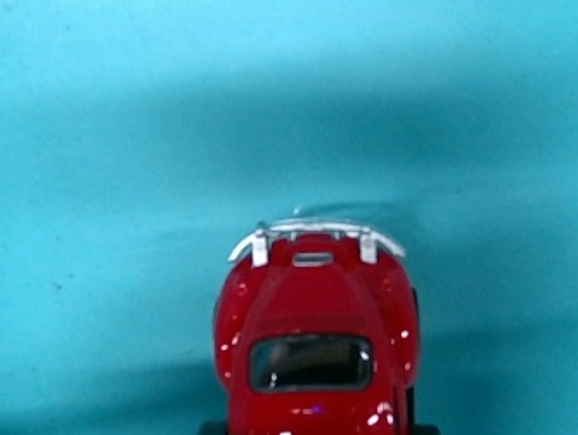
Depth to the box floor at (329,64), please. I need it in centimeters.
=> Around 17.6 cm
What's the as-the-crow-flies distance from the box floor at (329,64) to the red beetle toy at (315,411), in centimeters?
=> Around 9.1 cm
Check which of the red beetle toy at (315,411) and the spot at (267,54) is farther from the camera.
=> The spot at (267,54)
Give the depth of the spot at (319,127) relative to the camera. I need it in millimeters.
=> Around 181 mm
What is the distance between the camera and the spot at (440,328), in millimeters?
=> Around 197 mm
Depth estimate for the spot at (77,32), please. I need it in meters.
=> Around 0.175 m
